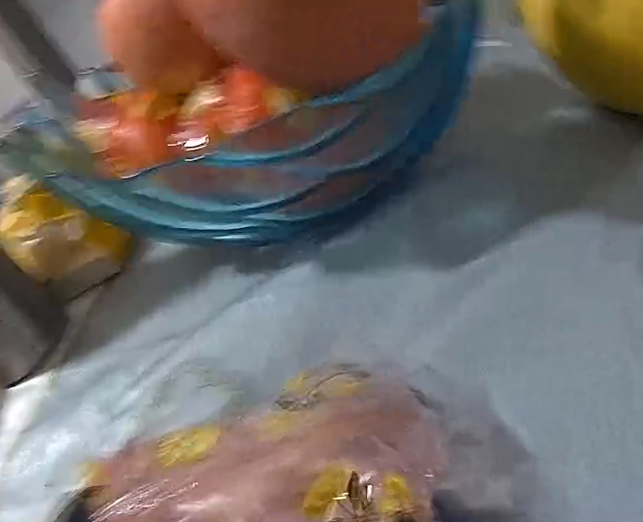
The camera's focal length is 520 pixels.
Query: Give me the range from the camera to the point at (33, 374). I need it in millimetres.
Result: 255mm
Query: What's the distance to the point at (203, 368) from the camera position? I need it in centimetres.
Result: 18.8cm
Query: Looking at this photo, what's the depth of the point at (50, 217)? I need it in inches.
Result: 11.7in
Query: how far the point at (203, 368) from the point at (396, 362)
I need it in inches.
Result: 3.0in
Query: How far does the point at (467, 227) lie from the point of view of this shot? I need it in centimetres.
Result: 18.9cm
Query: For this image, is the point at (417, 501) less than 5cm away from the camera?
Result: No
